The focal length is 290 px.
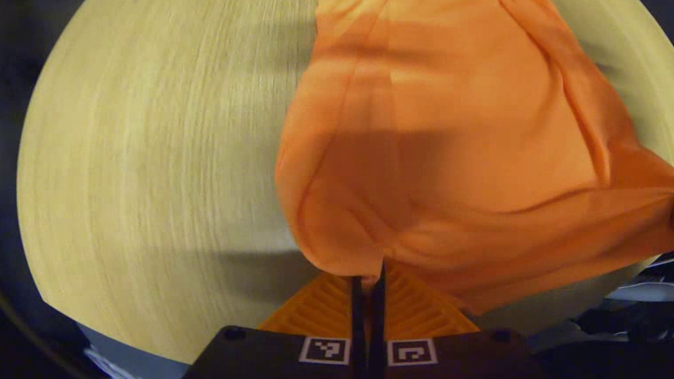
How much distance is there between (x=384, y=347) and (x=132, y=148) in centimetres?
22.7

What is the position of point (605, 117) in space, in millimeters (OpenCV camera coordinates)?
(230, -59, 153)

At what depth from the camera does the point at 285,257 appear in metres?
0.17

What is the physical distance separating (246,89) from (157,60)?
4.39 inches

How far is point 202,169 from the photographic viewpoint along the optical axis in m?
0.18

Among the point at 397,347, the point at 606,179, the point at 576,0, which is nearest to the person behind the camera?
the point at 397,347

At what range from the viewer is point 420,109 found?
172 millimetres

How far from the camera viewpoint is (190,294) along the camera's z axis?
0.17 m

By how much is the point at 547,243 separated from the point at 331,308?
151mm

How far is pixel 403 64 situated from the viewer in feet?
0.58

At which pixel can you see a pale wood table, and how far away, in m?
(157,114), 0.187 m

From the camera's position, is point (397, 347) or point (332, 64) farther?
point (332, 64)

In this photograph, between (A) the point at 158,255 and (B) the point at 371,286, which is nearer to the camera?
(B) the point at 371,286

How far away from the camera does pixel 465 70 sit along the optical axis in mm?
175

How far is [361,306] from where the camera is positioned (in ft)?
0.35

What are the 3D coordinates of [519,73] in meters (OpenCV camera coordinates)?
(0.146, -0.101, 0.172)

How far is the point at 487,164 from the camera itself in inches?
6.43

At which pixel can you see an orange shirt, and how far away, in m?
(449, 114), 0.170 m

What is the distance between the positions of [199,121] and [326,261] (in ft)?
0.47
